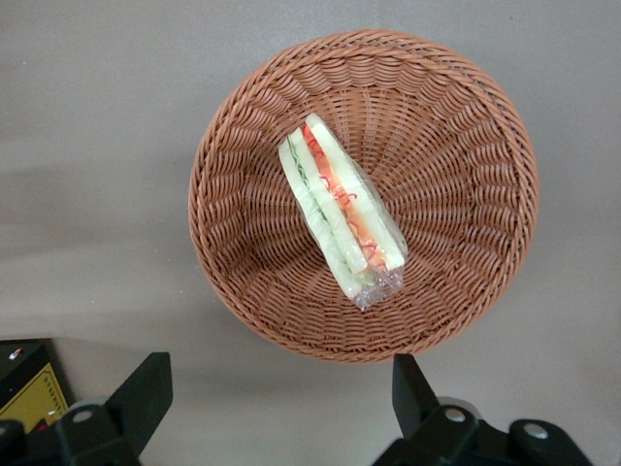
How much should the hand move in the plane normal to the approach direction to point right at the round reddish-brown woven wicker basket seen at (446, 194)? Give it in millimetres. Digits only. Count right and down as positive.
(+137, -61)
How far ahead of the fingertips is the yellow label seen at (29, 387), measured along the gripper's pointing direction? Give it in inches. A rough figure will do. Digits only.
9
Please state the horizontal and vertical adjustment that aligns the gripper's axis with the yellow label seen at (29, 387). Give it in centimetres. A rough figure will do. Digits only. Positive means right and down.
(-29, +15)
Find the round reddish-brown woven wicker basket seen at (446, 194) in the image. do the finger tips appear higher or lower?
lower
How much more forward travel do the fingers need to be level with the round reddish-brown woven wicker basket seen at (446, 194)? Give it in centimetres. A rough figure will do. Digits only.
20
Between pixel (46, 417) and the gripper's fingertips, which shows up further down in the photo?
pixel (46, 417)
